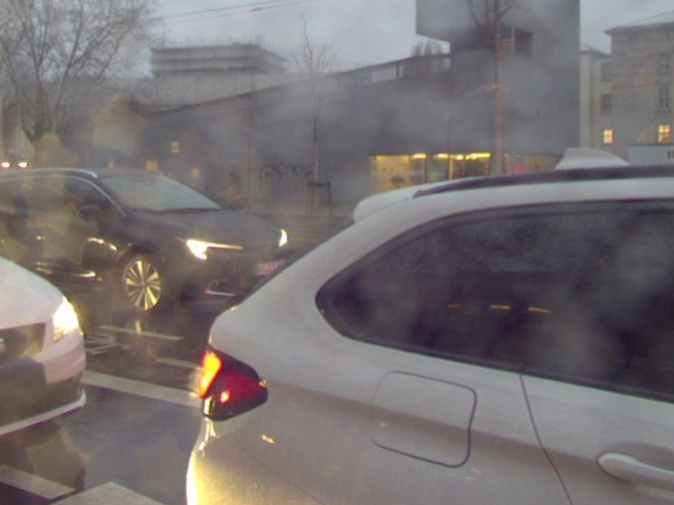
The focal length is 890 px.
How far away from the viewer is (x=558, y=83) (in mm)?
47929

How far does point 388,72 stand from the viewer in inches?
1823

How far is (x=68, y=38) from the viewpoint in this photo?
226 feet

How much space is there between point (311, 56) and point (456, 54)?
931 inches

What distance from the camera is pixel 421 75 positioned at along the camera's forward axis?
45124 millimetres

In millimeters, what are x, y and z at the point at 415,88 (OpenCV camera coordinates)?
(3970, -8087, 45500)

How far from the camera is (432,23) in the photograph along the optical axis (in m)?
44.6

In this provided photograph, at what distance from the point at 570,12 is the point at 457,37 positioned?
6799mm

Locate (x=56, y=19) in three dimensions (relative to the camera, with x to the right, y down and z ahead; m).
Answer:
(-22.35, -18.08, 68.13)

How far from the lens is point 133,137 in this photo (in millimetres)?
58570

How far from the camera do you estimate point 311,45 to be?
25522 mm

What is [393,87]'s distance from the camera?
4617 centimetres

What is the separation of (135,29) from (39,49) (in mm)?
10315

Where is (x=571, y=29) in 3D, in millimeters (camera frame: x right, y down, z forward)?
(12614, -11785, 49043)

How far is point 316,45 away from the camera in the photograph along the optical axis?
2559 cm

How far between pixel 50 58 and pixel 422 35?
35.6 metres
